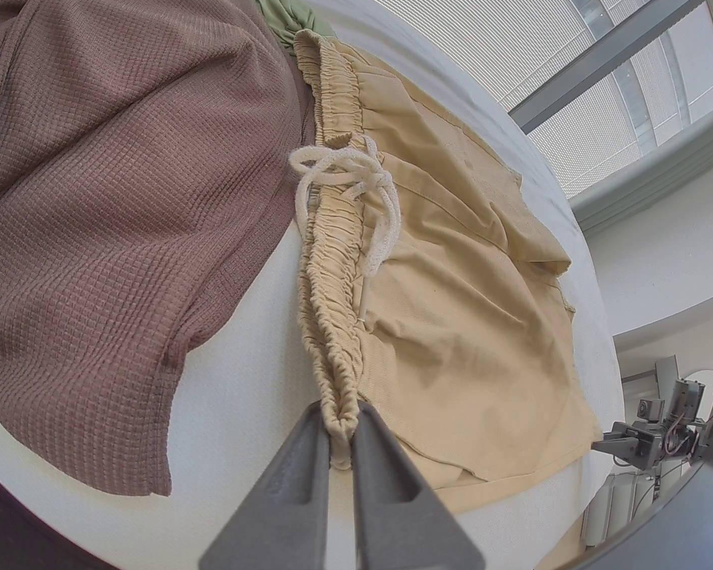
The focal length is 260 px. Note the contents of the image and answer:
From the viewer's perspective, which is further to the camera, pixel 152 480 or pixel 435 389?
pixel 435 389

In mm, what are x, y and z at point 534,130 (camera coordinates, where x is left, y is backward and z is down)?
(-975, -1113, -805)

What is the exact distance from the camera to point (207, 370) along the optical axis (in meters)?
0.095

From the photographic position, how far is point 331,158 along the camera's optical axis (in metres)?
0.137

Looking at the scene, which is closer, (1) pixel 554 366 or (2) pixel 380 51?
(1) pixel 554 366

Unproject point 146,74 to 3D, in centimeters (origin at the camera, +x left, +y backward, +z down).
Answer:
(8.9, -6.9, -9.0)

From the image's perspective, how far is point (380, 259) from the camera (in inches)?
5.50

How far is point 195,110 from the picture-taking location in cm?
9.3

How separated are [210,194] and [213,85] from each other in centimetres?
6.2

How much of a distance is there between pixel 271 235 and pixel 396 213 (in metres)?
0.074

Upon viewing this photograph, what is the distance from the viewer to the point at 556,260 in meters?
0.293

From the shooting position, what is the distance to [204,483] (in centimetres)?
7.7

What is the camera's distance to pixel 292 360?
0.118 metres

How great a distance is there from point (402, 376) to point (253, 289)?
0.299ft

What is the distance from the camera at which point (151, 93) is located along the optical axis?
77 mm

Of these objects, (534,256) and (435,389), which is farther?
(534,256)

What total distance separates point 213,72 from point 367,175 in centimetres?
10.5

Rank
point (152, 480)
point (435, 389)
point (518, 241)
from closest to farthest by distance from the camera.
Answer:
point (152, 480), point (435, 389), point (518, 241)

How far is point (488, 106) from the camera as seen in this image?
0.708 meters

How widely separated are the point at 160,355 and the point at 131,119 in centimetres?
9.9

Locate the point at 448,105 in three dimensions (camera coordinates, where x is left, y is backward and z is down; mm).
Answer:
(-176, -404, -326)

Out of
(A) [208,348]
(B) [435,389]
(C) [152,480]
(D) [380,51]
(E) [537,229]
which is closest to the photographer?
(C) [152,480]

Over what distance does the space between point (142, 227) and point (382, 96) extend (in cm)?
17.9
